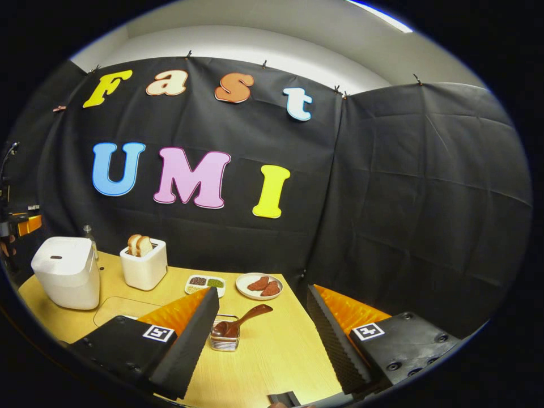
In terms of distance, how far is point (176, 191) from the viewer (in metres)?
0.78

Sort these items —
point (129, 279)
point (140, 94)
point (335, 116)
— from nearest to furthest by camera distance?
point (129, 279)
point (140, 94)
point (335, 116)

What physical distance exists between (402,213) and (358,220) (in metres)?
0.25

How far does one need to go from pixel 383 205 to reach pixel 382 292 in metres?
0.48

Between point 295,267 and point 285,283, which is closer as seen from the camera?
point 285,283

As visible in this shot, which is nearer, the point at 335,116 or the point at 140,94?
the point at 140,94

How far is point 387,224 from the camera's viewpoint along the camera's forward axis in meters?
0.73

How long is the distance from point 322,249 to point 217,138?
0.90 meters

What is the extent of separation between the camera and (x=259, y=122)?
0.89 meters

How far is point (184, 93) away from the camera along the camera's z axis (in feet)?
2.34

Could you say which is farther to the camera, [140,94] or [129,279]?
[140,94]

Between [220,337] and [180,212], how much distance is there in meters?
0.66

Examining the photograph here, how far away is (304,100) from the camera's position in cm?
97.8

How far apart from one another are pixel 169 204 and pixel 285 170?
2.071 feet

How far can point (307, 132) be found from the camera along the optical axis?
3.270 ft

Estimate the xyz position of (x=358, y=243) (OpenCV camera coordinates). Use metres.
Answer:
(0.452, 0.227, 0.843)

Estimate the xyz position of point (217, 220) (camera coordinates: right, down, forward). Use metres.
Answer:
(-0.267, 0.089, 0.858)

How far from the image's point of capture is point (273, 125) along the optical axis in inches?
36.12

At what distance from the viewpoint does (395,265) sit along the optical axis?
63.8cm

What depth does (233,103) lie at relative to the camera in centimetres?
82.5

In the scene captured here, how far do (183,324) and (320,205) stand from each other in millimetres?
1051

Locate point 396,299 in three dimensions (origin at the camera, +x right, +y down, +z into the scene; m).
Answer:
(0.569, 0.479, 0.561)

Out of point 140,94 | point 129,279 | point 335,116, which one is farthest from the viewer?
point 335,116
